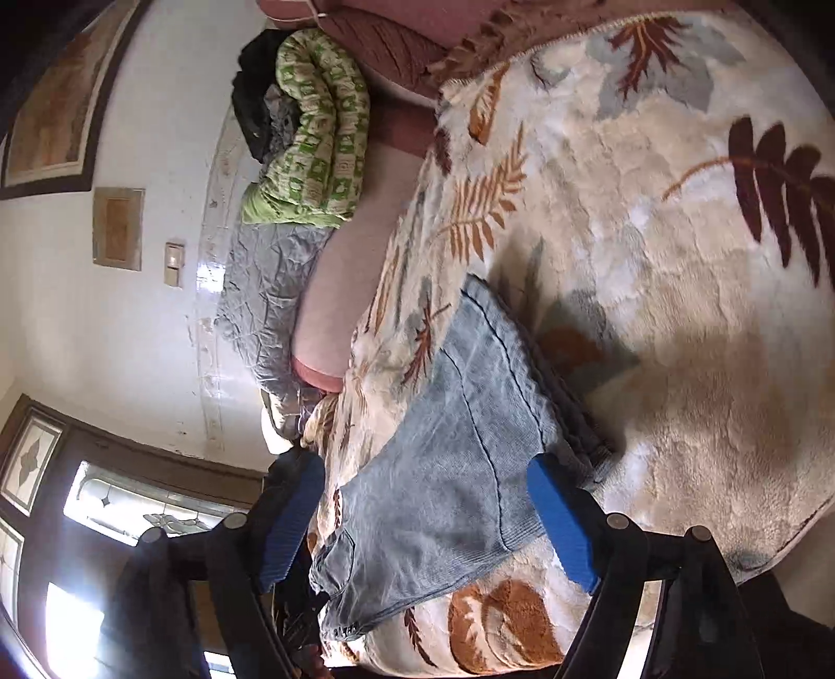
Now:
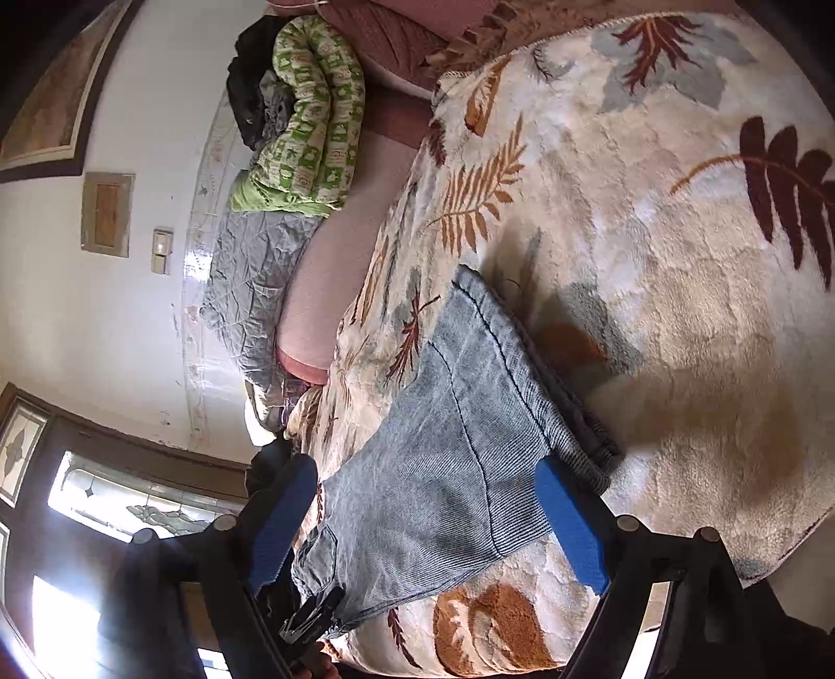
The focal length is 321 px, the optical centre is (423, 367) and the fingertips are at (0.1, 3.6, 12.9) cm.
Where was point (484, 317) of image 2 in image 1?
[490, 323]
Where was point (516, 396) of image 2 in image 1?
[519, 395]
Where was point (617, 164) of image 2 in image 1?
[612, 171]
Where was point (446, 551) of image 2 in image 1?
[460, 547]
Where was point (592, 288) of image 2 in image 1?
[591, 294]
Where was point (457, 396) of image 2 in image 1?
[468, 399]
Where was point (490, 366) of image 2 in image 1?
[498, 370]
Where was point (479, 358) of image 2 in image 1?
[488, 362]
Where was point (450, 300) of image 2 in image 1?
[459, 308]
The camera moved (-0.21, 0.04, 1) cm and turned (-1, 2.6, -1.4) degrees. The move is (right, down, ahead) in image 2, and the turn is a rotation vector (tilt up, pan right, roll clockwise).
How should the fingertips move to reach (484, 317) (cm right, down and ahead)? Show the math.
In image 1: (490, 323)
Lens distortion: small
Without the rotation = (490, 323) rotated by (1, -2.6, 1.4) degrees = (476, 319)
Shift in x = 476 − 484 = -8 px, too small to triangulate
Depth by eye ≈ 18.2 cm
Right of the camera ≈ 3.6 cm
Down from the camera ≈ -2.9 cm
From the fingertips = (right, down, depth) − fingertips = (3.6, -2.9, 18.2) − (0.1, 3.6, 12.9) = (3.5, -6.5, 5.3) cm
Would closing now pinch that exact spot? no
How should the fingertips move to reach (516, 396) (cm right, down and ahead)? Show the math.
In image 1: (519, 395)
Lens distortion: too large to triangulate
Depth by eye ≈ 14.8 cm
Right of the camera = (x − centre x) × depth / focal length = (516 − 423) × 14.8 / 321 = 4.3 cm
Down from the camera = (y − centre y) × depth / focal length = (396 − 367) × 14.8 / 321 = 1.3 cm
From the fingertips = (right, down, depth) − fingertips = (4.3, 1.3, 14.8) − (0.1, 3.6, 12.9) = (4.2, -2.3, 1.9) cm
Would closing now pinch that exact spot? no
